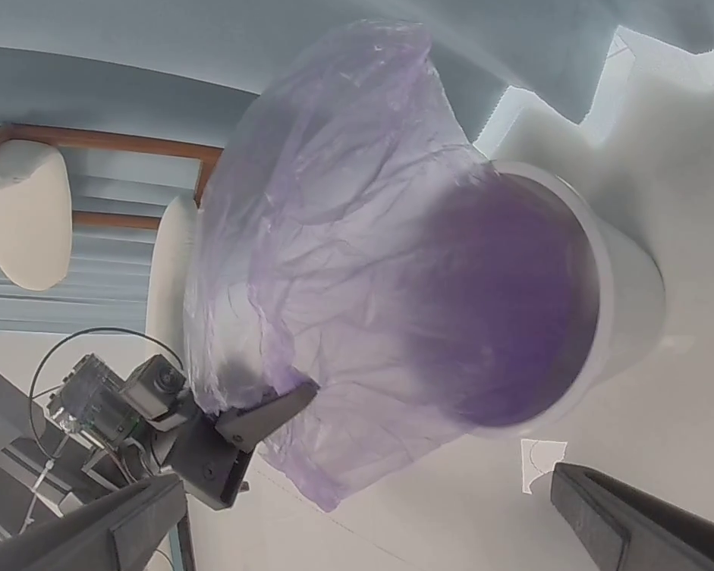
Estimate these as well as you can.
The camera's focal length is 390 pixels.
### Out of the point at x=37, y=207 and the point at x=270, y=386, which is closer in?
The point at x=270, y=386

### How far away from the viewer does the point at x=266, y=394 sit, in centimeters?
Roughly 22.2cm

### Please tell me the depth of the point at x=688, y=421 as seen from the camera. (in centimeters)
Roughly 33.2cm

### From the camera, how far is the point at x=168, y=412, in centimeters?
Roughly 23.8cm

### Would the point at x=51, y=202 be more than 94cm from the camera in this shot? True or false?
False

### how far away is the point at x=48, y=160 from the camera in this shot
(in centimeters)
Roughly 44.1cm

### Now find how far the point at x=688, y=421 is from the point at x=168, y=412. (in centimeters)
Roughly 49.5cm

